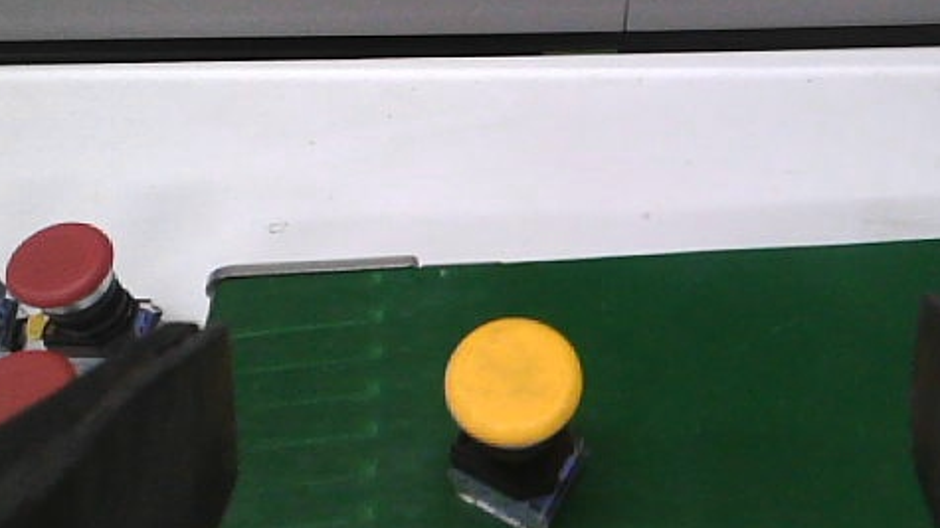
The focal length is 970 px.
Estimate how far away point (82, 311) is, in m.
0.37
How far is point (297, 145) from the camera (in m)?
0.51
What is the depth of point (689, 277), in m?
0.38
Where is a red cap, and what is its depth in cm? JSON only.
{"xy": [62, 264], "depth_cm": 36.5}
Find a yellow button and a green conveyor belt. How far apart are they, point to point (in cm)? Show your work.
Yellow button: pixel (515, 372), depth ~ 27.8 cm
Green conveyor belt: pixel (743, 521), depth ~ 31.7 cm
Gap across the image ~ 9.1 cm
Depth gap = 31.7 - 27.8 = 3.9 cm
Total distance = sqrt(gap across the image**2 + depth gap**2) = sqrt(9.1**2 + 3.9**2) = 9.9 cm
